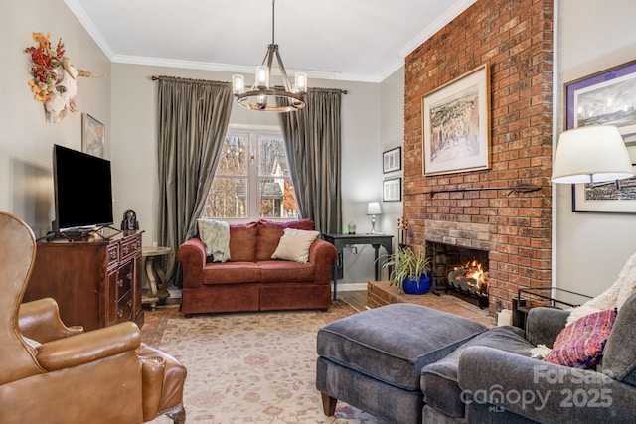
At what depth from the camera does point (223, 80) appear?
5008 mm

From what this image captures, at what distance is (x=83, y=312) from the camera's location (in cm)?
271

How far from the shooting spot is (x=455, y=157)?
3.56m

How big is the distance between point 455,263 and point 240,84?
265cm

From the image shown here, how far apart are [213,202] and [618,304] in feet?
14.3

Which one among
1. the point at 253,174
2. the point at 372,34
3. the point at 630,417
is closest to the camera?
the point at 630,417

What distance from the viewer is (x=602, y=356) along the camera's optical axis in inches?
51.4

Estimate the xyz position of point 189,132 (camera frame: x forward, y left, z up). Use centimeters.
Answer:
(482, 155, 96)

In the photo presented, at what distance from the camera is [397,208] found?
496 cm

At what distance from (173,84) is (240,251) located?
2160 millimetres

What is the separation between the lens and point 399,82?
16.0 feet

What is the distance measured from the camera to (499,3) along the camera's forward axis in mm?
3025

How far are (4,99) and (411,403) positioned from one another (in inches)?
112

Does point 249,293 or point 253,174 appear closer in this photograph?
point 249,293

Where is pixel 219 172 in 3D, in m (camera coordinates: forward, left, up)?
(5.10, 1.26, 0.51)

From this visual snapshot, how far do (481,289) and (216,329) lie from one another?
7.76 ft

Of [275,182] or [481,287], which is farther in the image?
[275,182]

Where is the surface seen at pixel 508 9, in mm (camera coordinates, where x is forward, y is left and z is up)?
(2941, -1400, 1491)

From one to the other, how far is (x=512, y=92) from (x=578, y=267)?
4.27 ft

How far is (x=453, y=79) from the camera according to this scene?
11.7 ft

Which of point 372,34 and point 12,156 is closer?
point 12,156

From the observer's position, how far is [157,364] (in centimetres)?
162

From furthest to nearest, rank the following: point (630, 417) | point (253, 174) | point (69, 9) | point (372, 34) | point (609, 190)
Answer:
point (253, 174) → point (372, 34) → point (69, 9) → point (609, 190) → point (630, 417)
